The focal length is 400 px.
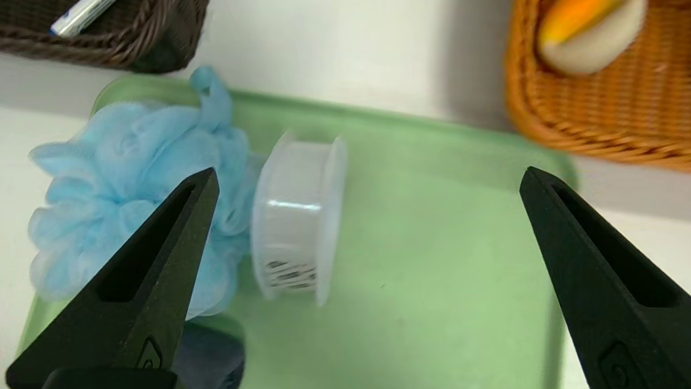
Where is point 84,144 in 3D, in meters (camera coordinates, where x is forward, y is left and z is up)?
(0.222, 0.148, 0.029)

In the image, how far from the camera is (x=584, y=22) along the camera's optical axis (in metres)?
0.289

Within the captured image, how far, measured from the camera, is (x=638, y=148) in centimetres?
22.7

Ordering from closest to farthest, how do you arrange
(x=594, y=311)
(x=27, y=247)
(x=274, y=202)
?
(x=594, y=311) → (x=274, y=202) → (x=27, y=247)

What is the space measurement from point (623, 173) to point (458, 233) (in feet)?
0.464

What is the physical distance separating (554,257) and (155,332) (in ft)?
0.328

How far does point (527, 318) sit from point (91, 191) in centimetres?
29.7

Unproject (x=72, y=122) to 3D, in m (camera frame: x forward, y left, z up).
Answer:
(0.340, 0.238, 0.062)

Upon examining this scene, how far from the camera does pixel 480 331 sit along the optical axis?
0.293 meters

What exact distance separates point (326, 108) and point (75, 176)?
0.187 m

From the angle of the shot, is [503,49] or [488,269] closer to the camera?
[488,269]

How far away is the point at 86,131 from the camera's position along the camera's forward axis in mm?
229

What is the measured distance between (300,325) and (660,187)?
29.8cm

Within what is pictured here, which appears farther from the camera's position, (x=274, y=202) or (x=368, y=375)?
(x=368, y=375)

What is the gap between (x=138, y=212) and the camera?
21.4 centimetres

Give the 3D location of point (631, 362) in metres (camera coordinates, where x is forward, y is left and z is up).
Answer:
(0.077, -0.054, -0.032)

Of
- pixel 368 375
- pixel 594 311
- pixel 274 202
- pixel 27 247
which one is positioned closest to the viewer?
pixel 594 311

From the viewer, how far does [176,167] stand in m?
0.225

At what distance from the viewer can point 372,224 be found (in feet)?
1.026

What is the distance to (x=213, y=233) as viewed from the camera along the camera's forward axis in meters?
0.232

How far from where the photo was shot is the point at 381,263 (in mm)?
306

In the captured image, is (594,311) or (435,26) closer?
(594,311)

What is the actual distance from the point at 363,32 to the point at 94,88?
24.4 centimetres
